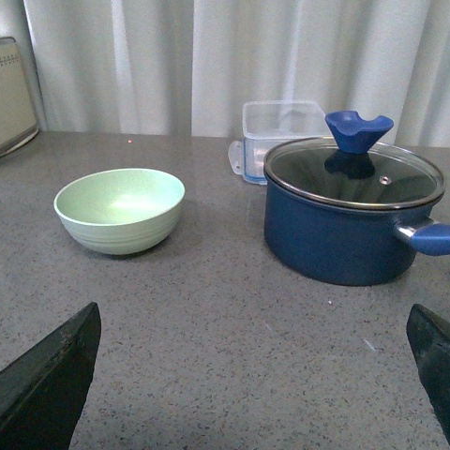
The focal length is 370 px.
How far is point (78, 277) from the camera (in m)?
0.36
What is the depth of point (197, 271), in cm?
36.7
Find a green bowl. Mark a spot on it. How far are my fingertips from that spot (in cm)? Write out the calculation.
Where the fingertips would meet: at (245, 313), depth ≈ 10.0 cm
Green bowl: at (119, 210), depth ≈ 44.2 cm
Ahead = object depth - fingertip depth = 44.2 - 10.0 = 34.2 cm
Right of the fingertips ≈ -12.2 cm
Down from the fingertips ≈ -4.5 cm
Distance = √(ahead² + right² + down²) = √(34.2² + (-12.2)² + (-4.5)²) = 36.6 cm
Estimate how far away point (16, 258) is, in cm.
38.8
